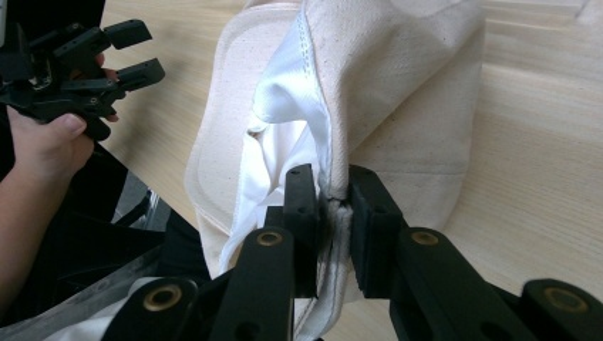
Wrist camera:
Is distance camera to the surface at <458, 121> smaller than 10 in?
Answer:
Yep.
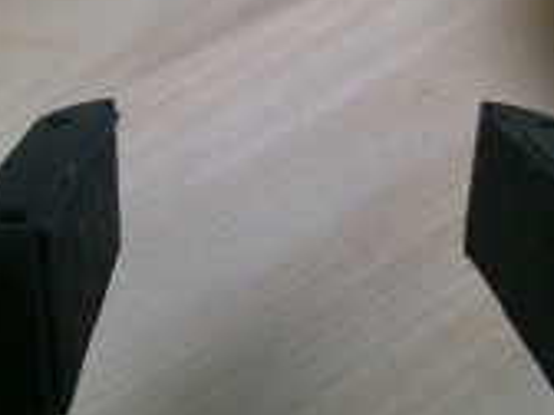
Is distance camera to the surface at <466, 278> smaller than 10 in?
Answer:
Yep.
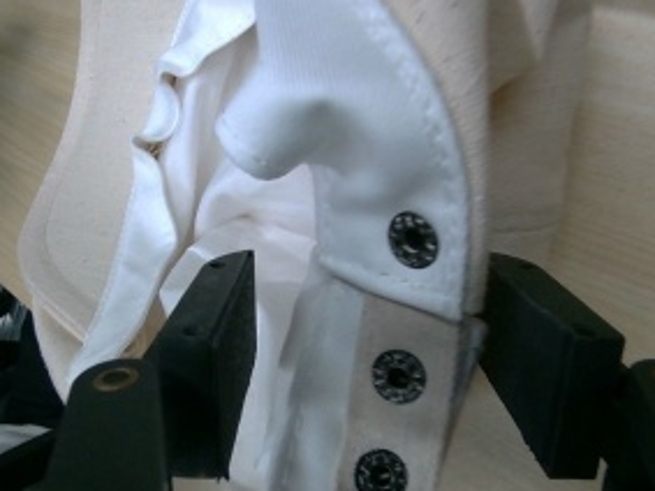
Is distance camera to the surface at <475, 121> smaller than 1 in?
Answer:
Nope.
